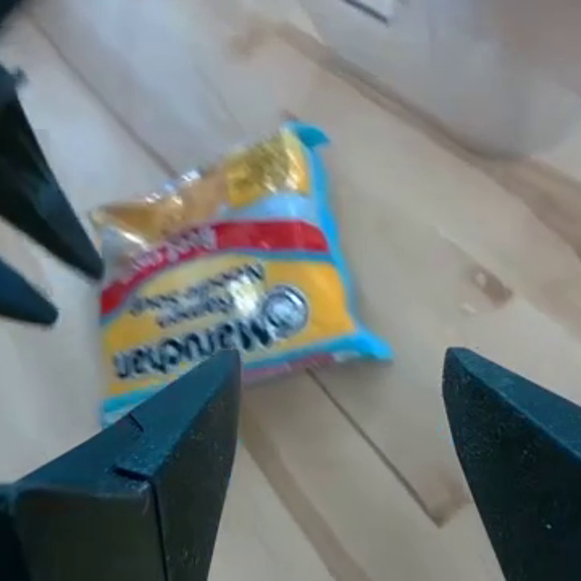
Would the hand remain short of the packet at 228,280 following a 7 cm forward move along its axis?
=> yes
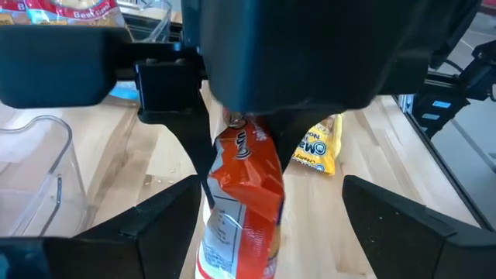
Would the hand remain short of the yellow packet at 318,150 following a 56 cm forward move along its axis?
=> no
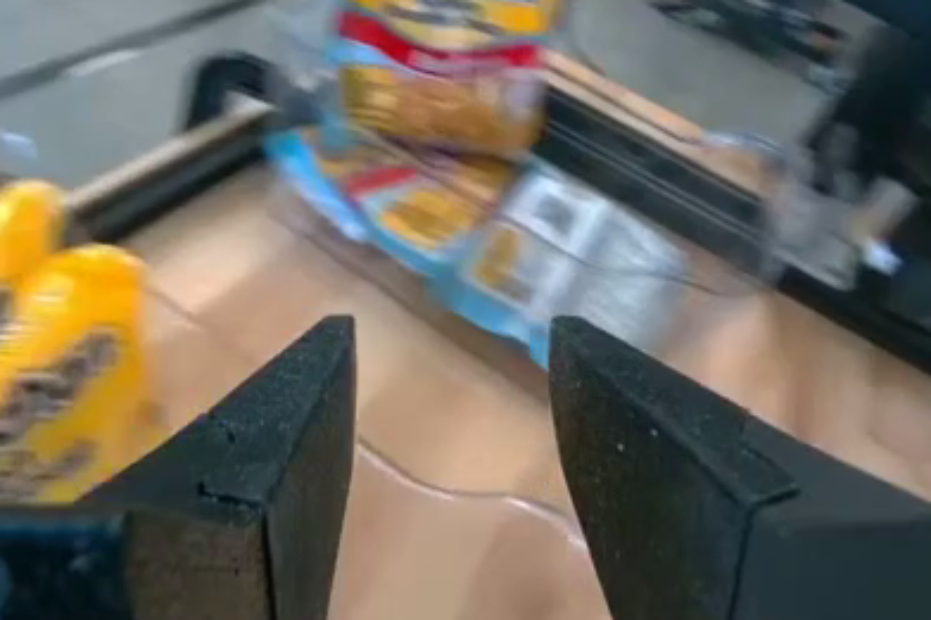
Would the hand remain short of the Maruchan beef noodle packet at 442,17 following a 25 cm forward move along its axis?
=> yes
